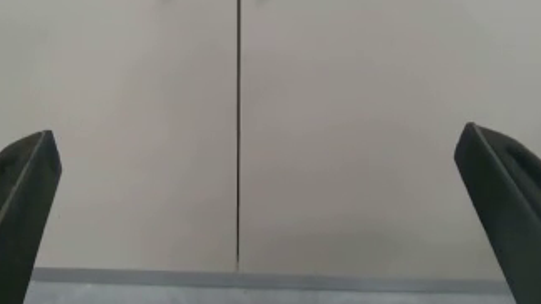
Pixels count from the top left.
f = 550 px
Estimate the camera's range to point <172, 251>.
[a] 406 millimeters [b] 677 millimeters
b
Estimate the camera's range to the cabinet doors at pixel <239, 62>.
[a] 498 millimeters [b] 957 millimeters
a
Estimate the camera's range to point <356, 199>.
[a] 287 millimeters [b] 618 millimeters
b
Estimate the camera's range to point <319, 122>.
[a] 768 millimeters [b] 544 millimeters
b
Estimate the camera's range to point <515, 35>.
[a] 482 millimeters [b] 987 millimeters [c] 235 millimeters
a
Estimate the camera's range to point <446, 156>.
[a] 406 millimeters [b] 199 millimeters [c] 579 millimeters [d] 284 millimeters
c
